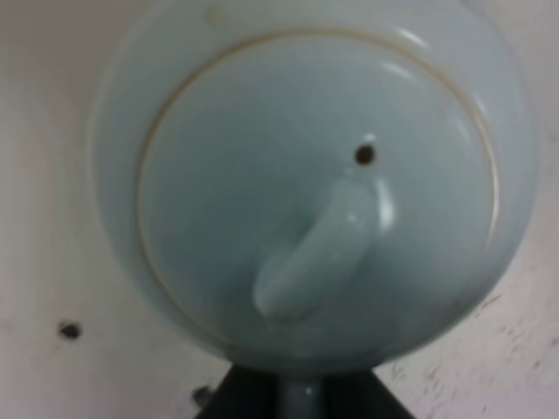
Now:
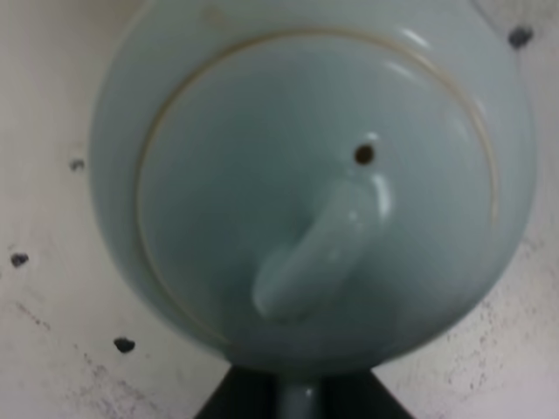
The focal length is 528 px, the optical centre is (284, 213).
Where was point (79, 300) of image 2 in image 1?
out of view
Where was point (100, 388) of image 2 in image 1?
out of view
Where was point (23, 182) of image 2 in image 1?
out of view
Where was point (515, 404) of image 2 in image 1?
out of view
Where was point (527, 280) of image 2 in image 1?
[481, 344]
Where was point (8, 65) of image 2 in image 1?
out of view
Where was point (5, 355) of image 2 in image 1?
out of view
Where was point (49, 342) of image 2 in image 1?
out of view
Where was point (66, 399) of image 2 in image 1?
out of view
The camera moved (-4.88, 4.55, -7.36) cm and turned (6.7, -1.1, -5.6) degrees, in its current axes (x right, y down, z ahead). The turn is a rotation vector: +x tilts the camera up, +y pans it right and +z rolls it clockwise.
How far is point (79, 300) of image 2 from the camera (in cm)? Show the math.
Same point in image 1: out of view, so can't triangulate
Depth: about 30.2 cm
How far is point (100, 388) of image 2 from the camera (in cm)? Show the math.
Same point in image 1: out of view, so can't triangulate
Depth: about 31.1 cm
